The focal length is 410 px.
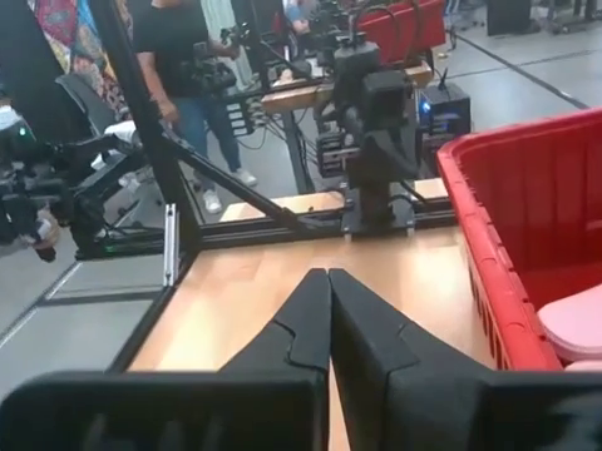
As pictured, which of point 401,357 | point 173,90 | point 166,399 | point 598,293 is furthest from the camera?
point 173,90

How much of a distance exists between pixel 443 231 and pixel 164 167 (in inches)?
19.87

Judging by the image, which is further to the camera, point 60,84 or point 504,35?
point 504,35

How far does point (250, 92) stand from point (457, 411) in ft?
7.390

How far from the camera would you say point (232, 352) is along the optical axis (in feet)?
1.812

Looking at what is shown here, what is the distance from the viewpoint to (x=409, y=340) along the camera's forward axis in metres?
0.067

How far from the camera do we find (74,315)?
2.333 metres

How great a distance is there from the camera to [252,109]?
216.5cm

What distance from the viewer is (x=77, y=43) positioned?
3.299 metres

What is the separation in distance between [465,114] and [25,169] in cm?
258.1

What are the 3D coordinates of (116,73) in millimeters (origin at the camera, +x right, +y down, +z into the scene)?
(-303, -250, 656)

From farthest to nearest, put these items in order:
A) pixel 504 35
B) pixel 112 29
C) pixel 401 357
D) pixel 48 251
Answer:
1. pixel 504 35
2. pixel 48 251
3. pixel 112 29
4. pixel 401 357

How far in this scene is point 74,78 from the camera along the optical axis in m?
3.151

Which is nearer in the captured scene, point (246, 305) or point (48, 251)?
point (246, 305)

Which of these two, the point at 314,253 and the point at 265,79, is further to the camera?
the point at 265,79

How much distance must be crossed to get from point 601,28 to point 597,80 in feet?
6.697

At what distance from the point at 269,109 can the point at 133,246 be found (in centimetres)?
136.5

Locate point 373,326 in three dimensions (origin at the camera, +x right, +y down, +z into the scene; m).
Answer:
(0.013, 0.018, 0.072)

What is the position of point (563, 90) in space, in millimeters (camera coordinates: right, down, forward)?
(2215, -1136, 3439)

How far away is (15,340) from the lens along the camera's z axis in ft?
7.338

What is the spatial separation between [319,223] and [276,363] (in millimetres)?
703

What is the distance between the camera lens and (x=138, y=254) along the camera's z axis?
33.77 inches

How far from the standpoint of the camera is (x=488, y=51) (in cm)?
503.0
